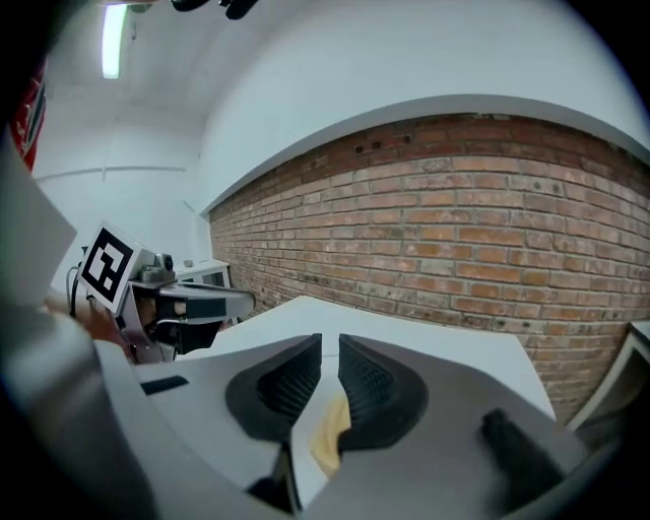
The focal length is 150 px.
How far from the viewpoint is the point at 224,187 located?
43.14 inches

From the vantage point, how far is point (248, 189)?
1.12 m

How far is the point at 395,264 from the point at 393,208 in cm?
20.9

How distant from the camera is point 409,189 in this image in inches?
18.92

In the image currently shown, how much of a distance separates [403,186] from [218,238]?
207.3 cm

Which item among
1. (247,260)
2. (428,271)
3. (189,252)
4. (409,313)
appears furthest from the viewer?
(189,252)

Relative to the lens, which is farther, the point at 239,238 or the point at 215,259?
the point at 215,259

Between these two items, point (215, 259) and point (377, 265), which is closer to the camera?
point (377, 265)

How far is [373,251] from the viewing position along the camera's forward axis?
597 millimetres

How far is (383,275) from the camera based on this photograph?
58.7cm

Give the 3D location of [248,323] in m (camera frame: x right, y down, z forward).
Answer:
(-0.266, 0.212, 0.460)

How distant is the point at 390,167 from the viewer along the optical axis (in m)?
0.50

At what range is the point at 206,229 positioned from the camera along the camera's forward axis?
6.400ft

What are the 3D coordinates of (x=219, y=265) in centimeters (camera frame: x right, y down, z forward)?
(-120.0, 5.9, 150.3)

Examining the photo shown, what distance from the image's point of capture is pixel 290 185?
818mm

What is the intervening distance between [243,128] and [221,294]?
4.400ft

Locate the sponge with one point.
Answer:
(330, 432)

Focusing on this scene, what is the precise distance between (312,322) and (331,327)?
0.228ft
